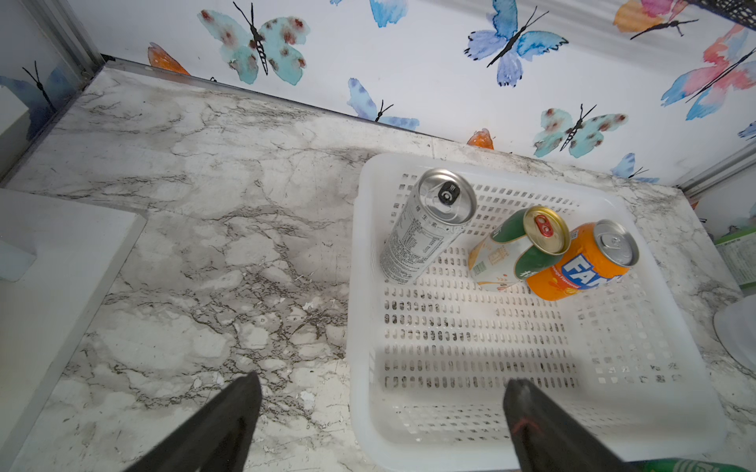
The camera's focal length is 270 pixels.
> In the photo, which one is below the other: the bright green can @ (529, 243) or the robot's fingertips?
The robot's fingertips.
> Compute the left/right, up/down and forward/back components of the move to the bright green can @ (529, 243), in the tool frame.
Right 14.7 cm, then down 3.3 cm, then forward 17.2 cm.
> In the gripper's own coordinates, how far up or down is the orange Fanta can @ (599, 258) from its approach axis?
Down 5.1 cm.
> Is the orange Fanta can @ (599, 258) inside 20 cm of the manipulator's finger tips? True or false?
False.
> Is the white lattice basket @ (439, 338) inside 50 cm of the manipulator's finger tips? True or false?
True.
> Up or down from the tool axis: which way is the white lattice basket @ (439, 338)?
Down.
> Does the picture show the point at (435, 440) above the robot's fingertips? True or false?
False.
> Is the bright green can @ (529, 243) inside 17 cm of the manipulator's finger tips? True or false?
False.
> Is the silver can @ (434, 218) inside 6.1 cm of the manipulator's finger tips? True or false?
False.
